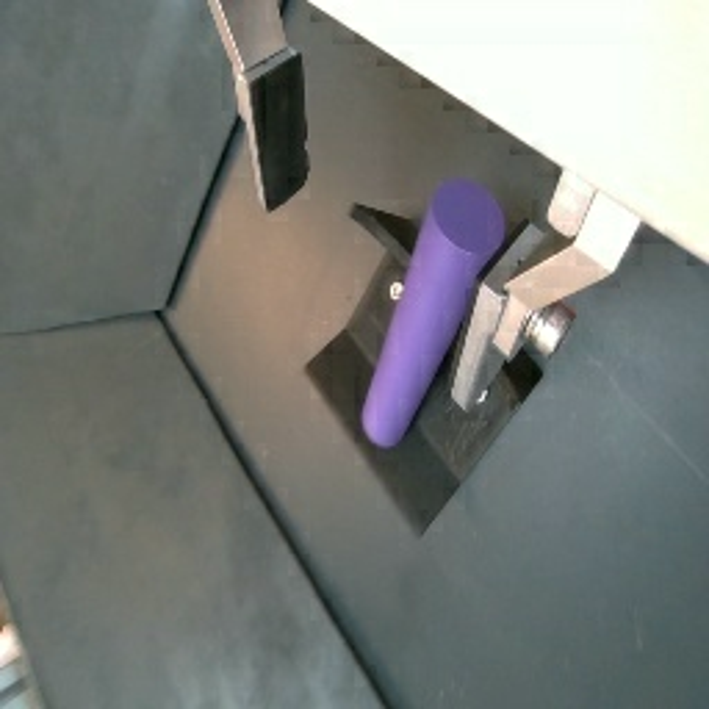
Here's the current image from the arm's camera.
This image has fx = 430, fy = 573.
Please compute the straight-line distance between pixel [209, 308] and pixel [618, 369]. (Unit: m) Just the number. 0.339
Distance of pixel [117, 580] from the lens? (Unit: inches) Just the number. 14.4
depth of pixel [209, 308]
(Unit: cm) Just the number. 41.8
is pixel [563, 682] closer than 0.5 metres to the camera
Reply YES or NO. YES.
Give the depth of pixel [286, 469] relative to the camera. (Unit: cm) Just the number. 38.4
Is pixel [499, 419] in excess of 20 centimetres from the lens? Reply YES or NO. YES.
